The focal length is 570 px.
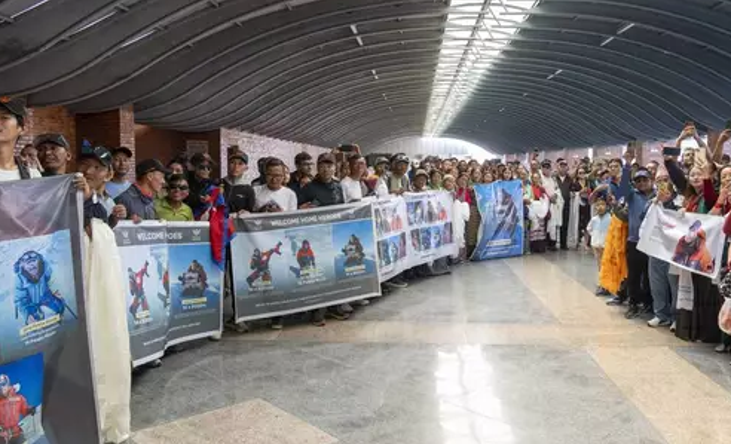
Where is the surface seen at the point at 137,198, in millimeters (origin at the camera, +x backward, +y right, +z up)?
(-5253, -2013, 215)

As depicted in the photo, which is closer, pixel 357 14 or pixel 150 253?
pixel 150 253

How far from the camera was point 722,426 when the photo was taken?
12.2ft

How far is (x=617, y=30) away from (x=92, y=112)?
1493cm

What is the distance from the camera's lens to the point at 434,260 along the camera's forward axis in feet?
32.2

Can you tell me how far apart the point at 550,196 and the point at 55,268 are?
10.6m

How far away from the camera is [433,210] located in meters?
9.64

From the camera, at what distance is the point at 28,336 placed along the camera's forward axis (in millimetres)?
3198

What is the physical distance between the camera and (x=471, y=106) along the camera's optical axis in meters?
36.7

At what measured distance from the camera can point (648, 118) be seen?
82.6ft

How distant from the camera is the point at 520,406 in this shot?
4.14 meters

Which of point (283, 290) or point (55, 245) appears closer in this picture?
point (55, 245)

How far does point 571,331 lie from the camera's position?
6100 millimetres

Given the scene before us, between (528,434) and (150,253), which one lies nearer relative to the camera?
(528,434)

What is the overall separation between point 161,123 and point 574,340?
51.9 ft

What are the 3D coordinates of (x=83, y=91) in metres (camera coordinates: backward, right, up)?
(-12.56, -5.94, 2.78)

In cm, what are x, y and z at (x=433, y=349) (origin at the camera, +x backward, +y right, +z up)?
(-555, 66, -123)

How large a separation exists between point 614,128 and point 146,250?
2870 centimetres

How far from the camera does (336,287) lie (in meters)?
6.89

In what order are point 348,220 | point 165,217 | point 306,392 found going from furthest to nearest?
1. point 348,220
2. point 165,217
3. point 306,392

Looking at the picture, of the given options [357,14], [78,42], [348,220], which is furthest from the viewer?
[357,14]

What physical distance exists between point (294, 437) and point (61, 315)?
1.57 meters

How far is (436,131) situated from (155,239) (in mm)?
50393
